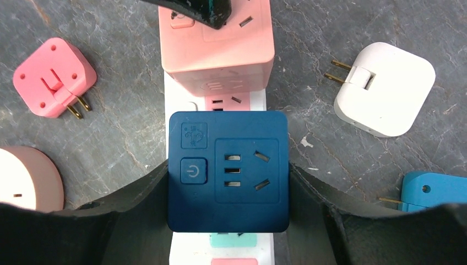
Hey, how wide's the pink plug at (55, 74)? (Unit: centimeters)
6.8
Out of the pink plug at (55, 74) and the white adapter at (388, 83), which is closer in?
white adapter
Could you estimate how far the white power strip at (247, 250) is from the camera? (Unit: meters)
0.170
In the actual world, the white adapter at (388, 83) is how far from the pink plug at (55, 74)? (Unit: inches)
11.2
